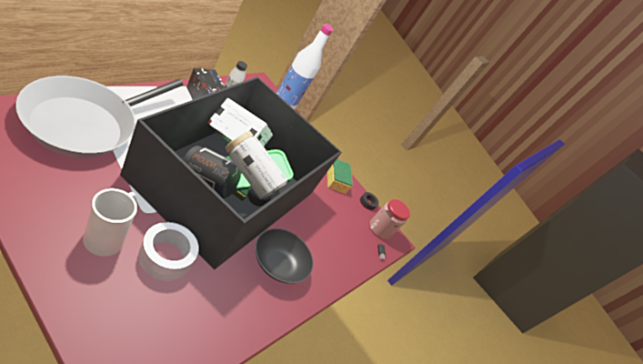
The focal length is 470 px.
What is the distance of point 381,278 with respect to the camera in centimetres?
232.8

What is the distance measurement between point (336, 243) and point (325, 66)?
5.330 ft

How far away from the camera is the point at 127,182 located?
3.326ft

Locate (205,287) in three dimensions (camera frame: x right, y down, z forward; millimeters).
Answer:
(-235, 214, 945)

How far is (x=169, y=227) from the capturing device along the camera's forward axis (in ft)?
3.07

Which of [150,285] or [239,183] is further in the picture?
[239,183]

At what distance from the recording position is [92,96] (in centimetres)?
110.8

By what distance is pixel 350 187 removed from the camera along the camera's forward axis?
4.439ft

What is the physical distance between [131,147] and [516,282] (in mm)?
2206

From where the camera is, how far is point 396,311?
222.9cm

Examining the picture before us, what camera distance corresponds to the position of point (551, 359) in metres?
2.56

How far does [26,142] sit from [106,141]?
0.16 meters

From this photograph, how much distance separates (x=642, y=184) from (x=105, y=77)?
2169 millimetres

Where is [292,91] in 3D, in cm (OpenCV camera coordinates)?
(-8.9, -27.3, 142.6)

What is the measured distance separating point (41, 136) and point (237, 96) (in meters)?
0.46

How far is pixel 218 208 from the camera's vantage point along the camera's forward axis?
89.7cm

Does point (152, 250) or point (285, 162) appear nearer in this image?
point (152, 250)

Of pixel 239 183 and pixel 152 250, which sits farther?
pixel 239 183

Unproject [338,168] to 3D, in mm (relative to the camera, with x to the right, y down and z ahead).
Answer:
(49, -38, 1366)

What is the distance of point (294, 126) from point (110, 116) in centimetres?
45.0

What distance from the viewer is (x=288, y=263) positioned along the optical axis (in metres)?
1.09
